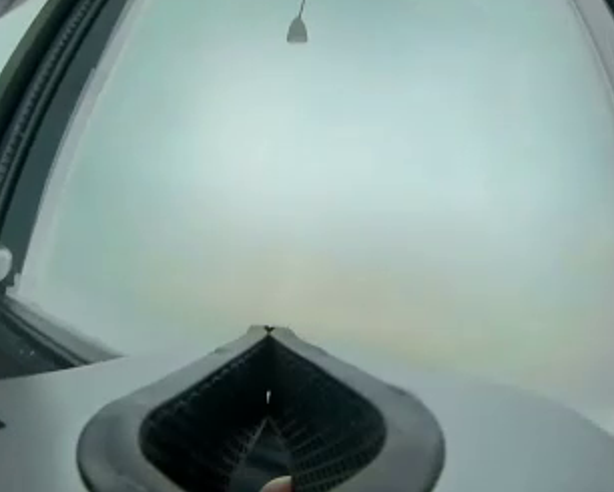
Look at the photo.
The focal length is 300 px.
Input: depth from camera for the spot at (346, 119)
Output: 0.297 m
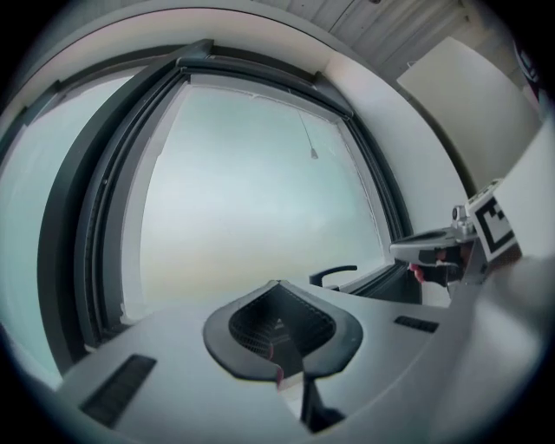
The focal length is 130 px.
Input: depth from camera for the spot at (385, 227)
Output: 0.428 m
